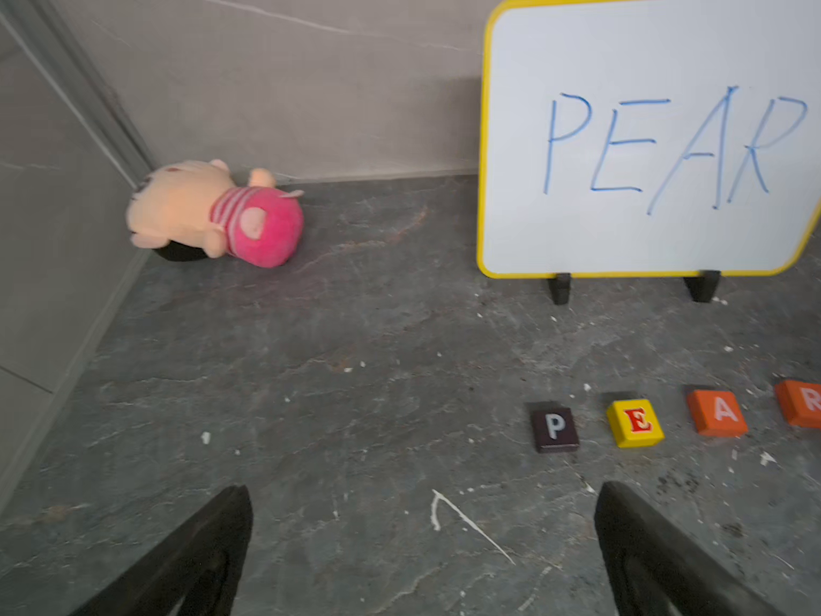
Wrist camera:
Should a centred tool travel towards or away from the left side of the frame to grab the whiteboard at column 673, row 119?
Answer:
away from
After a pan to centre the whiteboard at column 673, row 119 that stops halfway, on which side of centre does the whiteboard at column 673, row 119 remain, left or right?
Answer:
right
